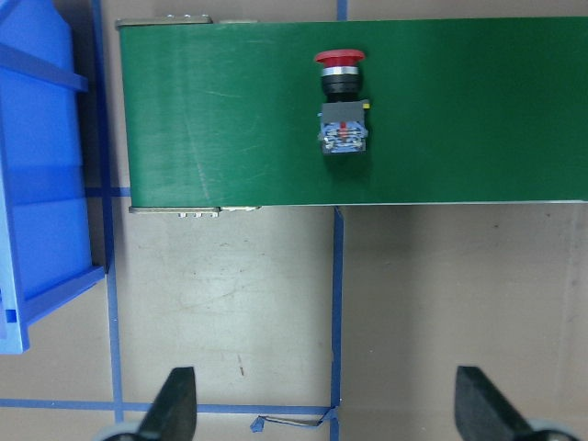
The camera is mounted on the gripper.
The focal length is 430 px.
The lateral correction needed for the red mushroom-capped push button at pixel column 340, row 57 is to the right.
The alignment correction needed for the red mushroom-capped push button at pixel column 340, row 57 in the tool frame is 2.1 cm to the right and 16.7 cm up.
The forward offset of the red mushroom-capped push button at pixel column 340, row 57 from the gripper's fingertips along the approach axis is 20.0 cm.
